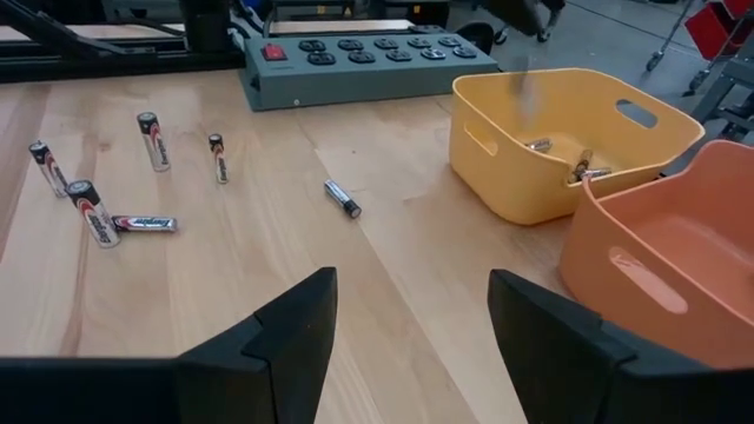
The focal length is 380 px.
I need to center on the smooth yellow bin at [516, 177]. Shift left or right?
right
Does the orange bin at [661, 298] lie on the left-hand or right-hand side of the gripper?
right
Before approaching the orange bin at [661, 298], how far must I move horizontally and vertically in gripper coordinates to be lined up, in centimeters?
14.3 to the right and 6.0 down
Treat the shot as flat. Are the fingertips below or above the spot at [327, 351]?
above
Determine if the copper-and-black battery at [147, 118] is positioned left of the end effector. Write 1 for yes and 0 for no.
1
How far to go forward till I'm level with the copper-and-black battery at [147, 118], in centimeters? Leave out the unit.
20.5
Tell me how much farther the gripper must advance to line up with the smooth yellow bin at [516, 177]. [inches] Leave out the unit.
7.2
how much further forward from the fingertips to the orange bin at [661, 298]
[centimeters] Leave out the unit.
8.2
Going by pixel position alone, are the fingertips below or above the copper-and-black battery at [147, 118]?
below
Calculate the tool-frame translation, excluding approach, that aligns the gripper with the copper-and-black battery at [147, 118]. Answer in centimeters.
19.0 to the left and 2.2 up
